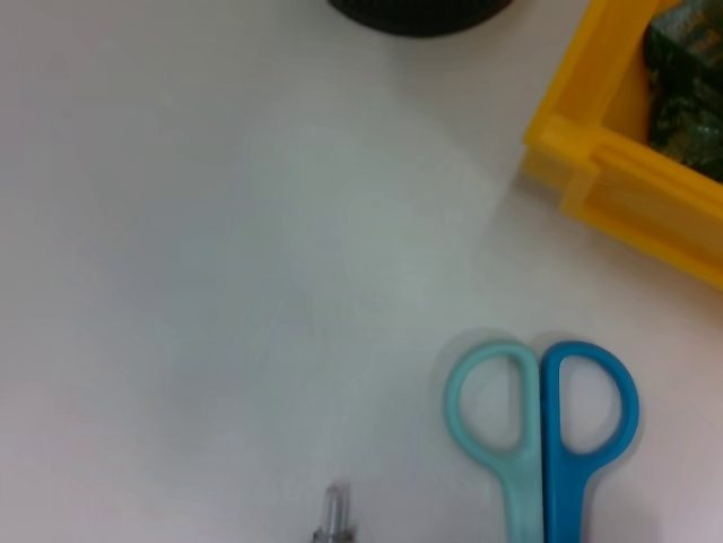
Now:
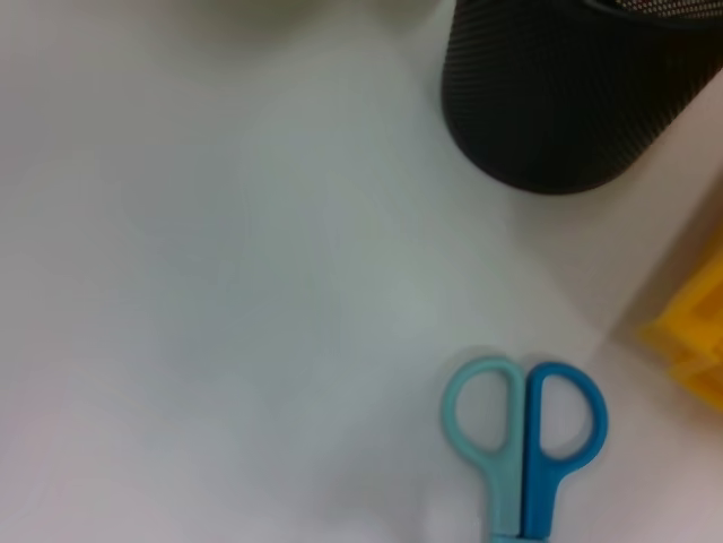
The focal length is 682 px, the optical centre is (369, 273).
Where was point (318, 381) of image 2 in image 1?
[191, 278]
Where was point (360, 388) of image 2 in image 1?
[240, 280]
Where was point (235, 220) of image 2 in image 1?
[80, 110]
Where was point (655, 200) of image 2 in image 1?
[554, 28]
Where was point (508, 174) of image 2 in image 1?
[380, 16]
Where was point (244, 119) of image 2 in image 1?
out of view
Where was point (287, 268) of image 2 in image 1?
[144, 158]
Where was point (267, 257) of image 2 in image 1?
[120, 148]
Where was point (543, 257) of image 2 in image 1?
[432, 109]
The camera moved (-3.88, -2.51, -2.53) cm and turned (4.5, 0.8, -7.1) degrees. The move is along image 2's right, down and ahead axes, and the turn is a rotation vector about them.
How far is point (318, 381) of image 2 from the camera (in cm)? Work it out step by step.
In image 1: (191, 278)
Lens distortion: small
Without the rotation = (191, 278) rotated by (-4.5, -0.8, 7.1) degrees = (178, 309)
Shift in x = 178 - 318 = -140 px
Pixels from centre = 178 - 369 = -191 px
Depth = (focal length * move right - pixels from centre * move ahead) / shift = (682 * (-3.88) - (-191) * (-2.53)) / (-140) = (-2646.16 - 483.23) / (-140) = -3129.39 / (-140) = 22.4 cm
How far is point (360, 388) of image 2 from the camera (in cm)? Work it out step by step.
In image 1: (240, 280)
Lens distortion: small
Without the rotation = (240, 280) rotated by (-4.5, -0.8, 7.1) degrees = (227, 317)
Shift in x = 227 - 360 = -133 px
Pixels from centre = 227 - 369 = -142 px
Depth = (focal length * move right - pixels from centre * move ahead) / shift = (682 * (-3.88) - (-142) * (-2.53)) / (-133) = (-2646.16 - 359.26) / (-133) = -3005.42 / (-133) = 22.6 cm
